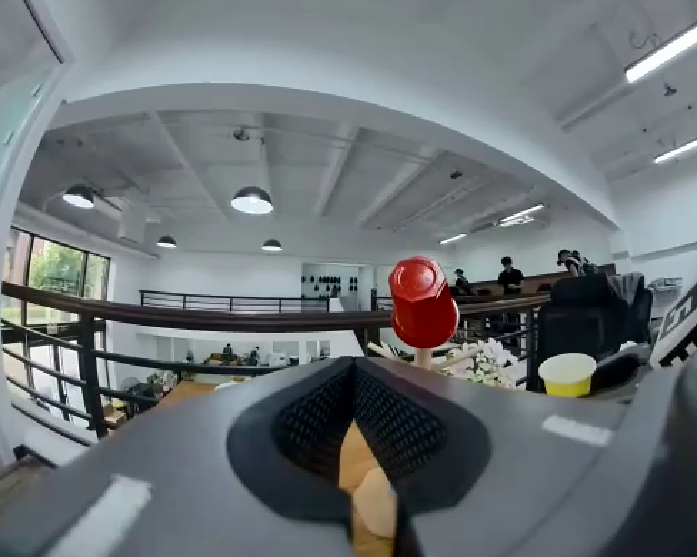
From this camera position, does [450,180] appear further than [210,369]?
Yes

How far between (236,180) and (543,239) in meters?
7.834

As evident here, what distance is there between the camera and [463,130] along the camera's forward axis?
3.835 ft

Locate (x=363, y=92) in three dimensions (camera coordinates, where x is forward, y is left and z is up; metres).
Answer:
(0.973, -0.087, 1.069)

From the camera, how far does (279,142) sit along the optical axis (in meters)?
3.120

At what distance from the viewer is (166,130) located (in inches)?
83.64

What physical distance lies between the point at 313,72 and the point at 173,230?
262.82 inches

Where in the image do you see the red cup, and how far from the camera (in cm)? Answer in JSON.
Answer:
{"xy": [422, 302], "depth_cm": 16.4}

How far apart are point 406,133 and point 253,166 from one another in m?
3.489

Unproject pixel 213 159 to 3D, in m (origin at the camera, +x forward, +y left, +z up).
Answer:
(3.229, 2.520, 2.154)

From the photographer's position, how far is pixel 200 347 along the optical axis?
6.224m

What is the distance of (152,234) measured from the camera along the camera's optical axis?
5.007 m

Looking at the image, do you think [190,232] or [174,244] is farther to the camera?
[190,232]

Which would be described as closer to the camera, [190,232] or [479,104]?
[479,104]

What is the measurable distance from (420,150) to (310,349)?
289.26 inches

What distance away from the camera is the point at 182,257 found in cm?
543.1

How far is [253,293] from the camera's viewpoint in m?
6.096

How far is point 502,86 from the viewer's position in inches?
58.97
